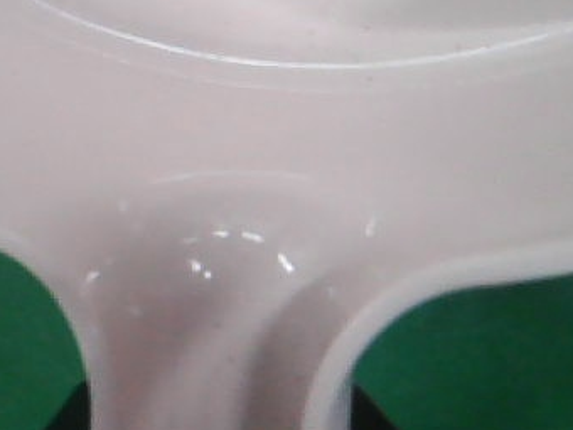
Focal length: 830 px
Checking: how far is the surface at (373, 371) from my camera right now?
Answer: 199 millimeters
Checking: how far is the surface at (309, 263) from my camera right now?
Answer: 118 millimeters
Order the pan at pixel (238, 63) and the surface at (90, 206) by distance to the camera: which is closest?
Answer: The surface at (90, 206)
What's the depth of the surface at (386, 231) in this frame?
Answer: 121 millimeters
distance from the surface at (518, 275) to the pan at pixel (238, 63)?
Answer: 73 millimeters
